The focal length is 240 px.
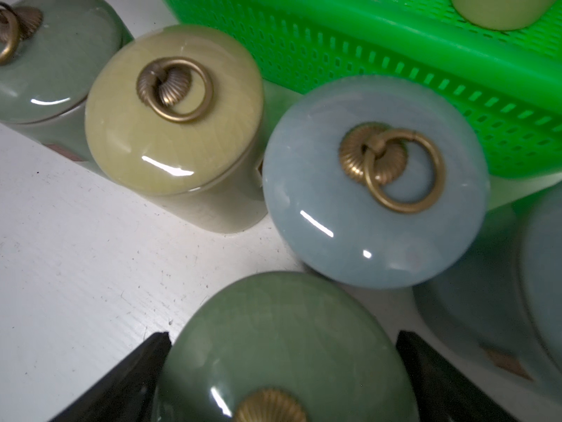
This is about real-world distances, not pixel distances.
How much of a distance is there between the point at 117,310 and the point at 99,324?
0.01 meters

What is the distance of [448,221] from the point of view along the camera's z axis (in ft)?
0.24

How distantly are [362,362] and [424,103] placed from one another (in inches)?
3.25

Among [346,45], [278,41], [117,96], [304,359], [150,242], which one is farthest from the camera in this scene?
[150,242]

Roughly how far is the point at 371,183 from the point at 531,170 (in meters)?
0.14

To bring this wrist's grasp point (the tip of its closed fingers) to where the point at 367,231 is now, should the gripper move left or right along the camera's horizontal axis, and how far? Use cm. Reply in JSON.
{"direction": "right", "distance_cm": 2.6}

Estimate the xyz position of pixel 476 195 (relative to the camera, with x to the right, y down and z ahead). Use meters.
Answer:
(0.060, -0.004, 0.073)

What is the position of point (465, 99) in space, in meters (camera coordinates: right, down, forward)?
(0.090, -0.051, 0.115)

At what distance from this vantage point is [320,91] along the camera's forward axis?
92mm

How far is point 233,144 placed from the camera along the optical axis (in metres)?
0.09

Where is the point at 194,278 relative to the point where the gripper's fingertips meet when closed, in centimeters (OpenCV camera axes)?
(-6.1, -0.6, 7.0)

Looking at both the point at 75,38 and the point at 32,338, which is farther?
the point at 32,338

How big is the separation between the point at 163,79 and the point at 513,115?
15.4 centimetres

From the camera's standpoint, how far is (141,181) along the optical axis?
91 mm

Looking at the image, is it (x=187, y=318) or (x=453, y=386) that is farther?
(x=187, y=318)

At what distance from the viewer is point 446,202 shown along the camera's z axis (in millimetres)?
73

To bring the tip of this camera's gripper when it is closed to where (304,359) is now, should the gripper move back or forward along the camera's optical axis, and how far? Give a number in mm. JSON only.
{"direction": "back", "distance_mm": 30}

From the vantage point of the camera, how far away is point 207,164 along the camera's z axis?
0.294 ft

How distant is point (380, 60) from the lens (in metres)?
0.12

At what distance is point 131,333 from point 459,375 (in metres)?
0.18

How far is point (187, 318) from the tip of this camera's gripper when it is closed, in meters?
0.09

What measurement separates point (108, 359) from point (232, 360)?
14.4cm

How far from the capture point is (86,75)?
109 millimetres

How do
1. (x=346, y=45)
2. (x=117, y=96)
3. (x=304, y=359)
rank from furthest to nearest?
(x=346, y=45), (x=117, y=96), (x=304, y=359)

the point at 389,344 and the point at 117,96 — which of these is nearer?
the point at 389,344

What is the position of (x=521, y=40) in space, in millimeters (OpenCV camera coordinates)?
(200, -132, 195)

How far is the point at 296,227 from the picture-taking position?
0.08m
